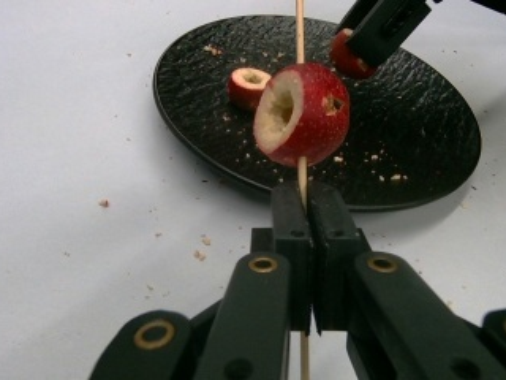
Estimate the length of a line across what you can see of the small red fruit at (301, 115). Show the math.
Physical size ≈ 2.3 cm
Opposite edges: (301, 64), (301, 155)
Size in pixels = 155 − 64 = 91 px
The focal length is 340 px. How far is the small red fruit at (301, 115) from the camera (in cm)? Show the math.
Depth = focal length × physical size / size in pixels = 340 × 2.3 / 91 = 8.6 cm
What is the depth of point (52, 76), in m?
0.228
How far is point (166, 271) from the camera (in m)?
0.148
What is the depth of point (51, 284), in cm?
13.7
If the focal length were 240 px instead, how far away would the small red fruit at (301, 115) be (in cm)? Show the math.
Depth = focal length × physical size / size in pixels = 240 × 2.3 / 91 = 6.1 cm
